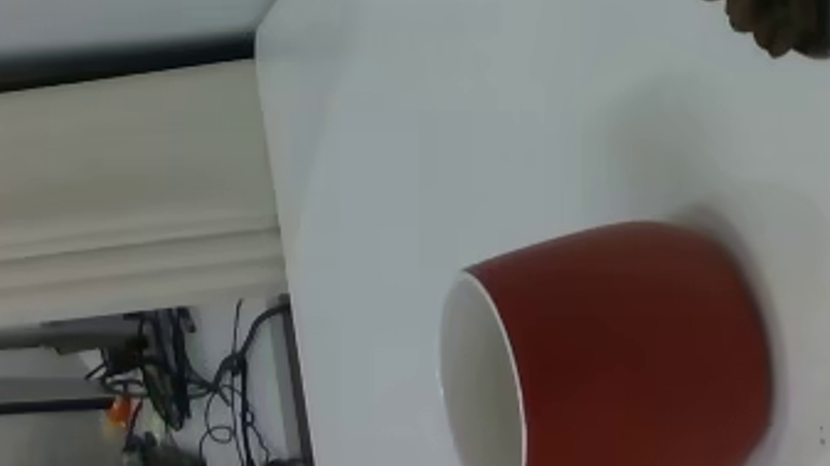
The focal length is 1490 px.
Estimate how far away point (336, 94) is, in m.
0.900
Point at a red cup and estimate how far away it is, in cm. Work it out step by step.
Pixel: (604, 353)
Opposite edges: (462, 463), (768, 386)
Span in the image = √((768 − 462)² + (463 − 386)²) = 316 px
True span ≈ 10.3 cm
Depth = focal length × true span ÷ span in the image = 1490 × 10.3 ÷ 316 = 48.6 cm
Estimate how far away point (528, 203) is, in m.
0.641
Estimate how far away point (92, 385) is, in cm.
211.2
